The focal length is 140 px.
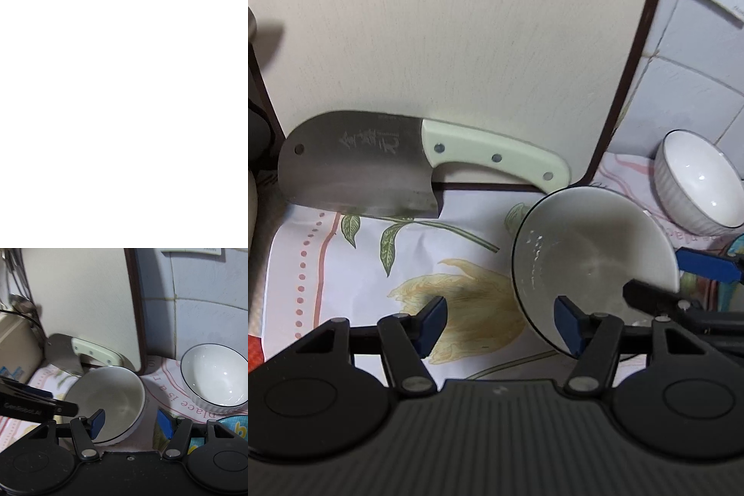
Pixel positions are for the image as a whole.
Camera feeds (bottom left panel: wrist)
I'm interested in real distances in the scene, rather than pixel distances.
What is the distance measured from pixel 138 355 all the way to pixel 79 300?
0.459ft

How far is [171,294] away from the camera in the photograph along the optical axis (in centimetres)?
18.6

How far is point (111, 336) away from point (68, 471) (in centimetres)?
21.3

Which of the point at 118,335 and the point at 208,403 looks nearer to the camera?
the point at 208,403

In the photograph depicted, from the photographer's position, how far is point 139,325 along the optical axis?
19.9 centimetres

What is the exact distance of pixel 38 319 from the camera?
12.05 inches

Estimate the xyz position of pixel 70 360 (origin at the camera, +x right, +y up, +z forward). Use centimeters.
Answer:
(-11.8, 2.5, 29.7)

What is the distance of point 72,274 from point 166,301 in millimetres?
161

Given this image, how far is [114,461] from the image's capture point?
51 millimetres

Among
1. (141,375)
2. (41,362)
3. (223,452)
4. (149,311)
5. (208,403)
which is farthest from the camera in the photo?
(41,362)

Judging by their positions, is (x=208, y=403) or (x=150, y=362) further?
(x=150, y=362)

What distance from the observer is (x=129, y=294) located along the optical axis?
17.2 centimetres

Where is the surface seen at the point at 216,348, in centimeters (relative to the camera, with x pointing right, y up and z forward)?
(14.9, 4.0, 19.3)

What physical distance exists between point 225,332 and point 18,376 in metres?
0.471

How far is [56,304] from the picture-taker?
241mm

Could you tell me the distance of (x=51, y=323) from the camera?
0.941 ft

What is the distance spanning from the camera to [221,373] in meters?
0.191
